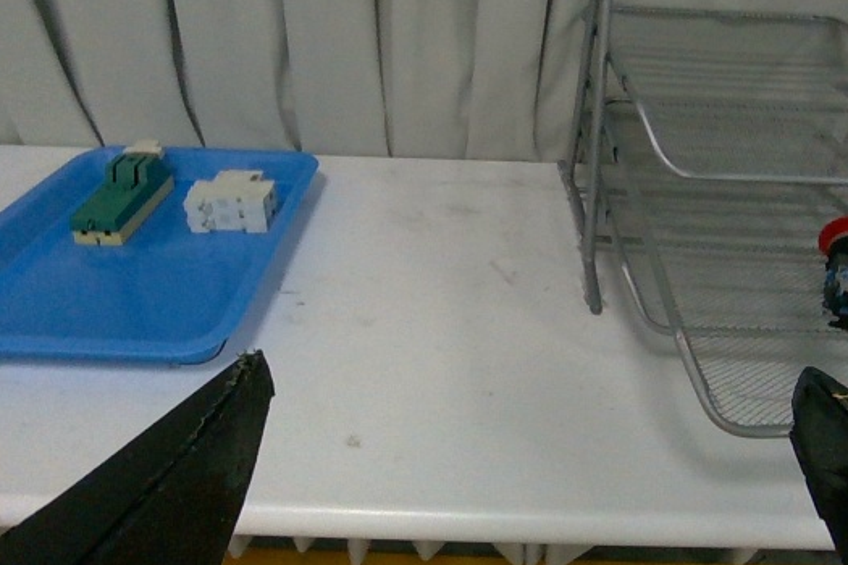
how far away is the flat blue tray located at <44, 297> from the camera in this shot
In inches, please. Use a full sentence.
The estimated depth of the flat blue tray located at <44, 297> from the camera is 21.3 inches.
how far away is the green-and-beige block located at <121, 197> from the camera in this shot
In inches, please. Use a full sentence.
The estimated depth of the green-and-beige block located at <121, 197> from the camera is 25.2 inches.
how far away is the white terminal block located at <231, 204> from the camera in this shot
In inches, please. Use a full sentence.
The estimated depth of the white terminal block located at <231, 204> from the camera is 24.4 inches.
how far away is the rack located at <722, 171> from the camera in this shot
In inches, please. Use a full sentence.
The estimated depth of the rack located at <722, 171> from the camera is 16.2 inches.
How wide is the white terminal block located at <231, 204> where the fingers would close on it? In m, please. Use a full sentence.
Edge to edge, the white terminal block located at <231, 204> spans 0.087 metres.
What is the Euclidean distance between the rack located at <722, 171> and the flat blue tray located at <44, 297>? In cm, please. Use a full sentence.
In the real scene, the rack located at <722, 171> and the flat blue tray located at <44, 297> are separated by 54.5 centimetres, point to point.
